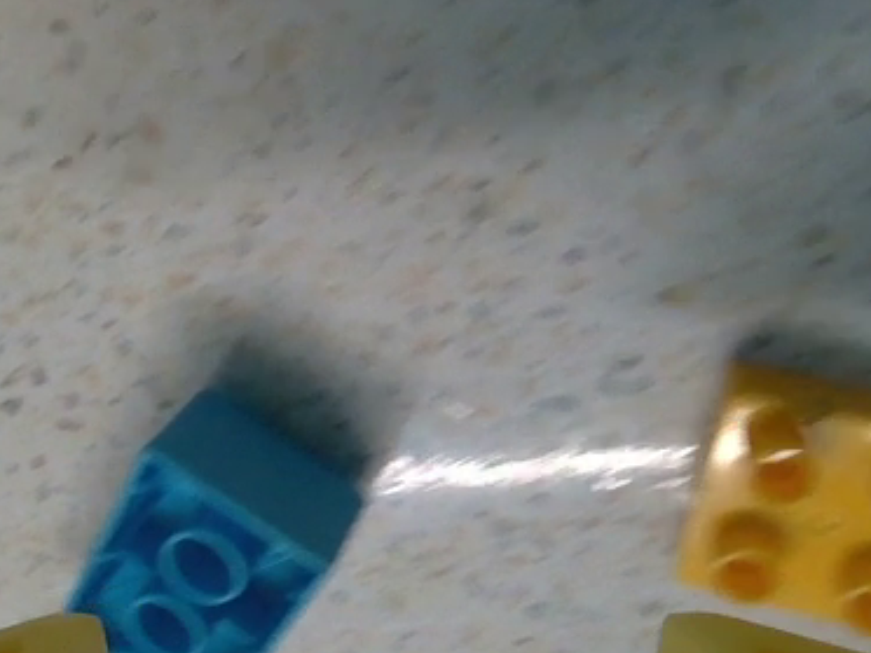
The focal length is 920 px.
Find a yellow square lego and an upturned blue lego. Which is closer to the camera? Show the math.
Yellow square lego: at (837, 497), depth ~ 11.5 cm
Upturned blue lego: at (211, 593), depth ~ 13.7 cm
Comparison: 11.5 < 13.7
Closer to the camera: yellow square lego
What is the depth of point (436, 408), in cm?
13.9
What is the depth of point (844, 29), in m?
0.104
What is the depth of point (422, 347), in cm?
13.6
